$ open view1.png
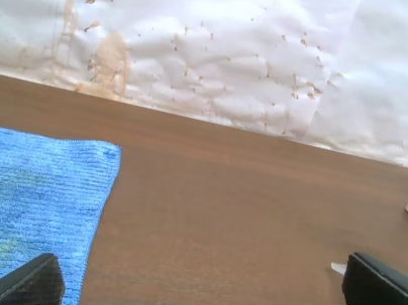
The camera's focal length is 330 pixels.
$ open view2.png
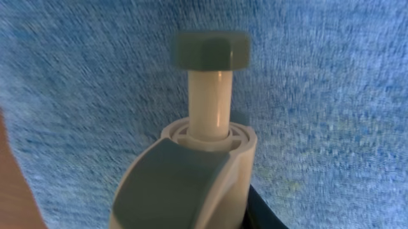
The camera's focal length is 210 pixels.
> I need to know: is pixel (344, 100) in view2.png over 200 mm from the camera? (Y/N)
N
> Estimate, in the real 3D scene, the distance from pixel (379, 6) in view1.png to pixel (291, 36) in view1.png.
My estimate is 151 mm.
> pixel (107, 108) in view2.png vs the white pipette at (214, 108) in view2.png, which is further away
Pixel (107, 108) in view2.png, it's more distant.
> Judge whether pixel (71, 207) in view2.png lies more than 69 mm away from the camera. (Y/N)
Y
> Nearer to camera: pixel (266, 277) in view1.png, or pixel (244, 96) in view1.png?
The closer one is pixel (266, 277) in view1.png.
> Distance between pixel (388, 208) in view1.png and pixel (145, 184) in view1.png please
Around 382 mm, point to point.
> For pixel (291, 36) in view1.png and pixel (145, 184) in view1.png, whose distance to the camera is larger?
The farther one is pixel (291, 36) in view1.png.
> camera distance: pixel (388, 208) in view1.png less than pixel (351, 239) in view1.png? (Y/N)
N
